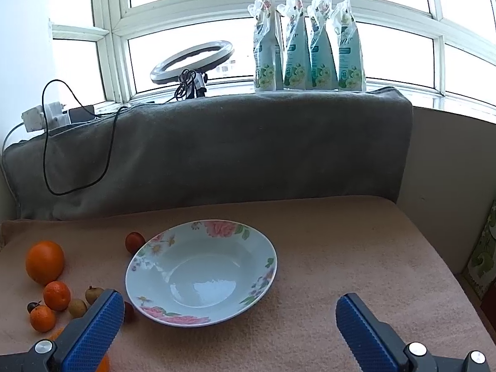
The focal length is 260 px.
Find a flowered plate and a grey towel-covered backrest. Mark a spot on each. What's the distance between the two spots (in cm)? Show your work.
Flowered plate: pixel (200, 272), depth ≈ 31.7 cm
Grey towel-covered backrest: pixel (280, 144), depth ≈ 36.9 cm
Difference across the image ≈ 21.3 cm
Depth difference = 36.9 − 31.7 = 5.2 cm
Total distance = √(difference across the image² + depth difference²) = √(21.3² + 5.2²) = 21.9 cm
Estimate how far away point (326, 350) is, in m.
0.203
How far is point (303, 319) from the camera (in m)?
0.240
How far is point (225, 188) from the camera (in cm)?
41.3
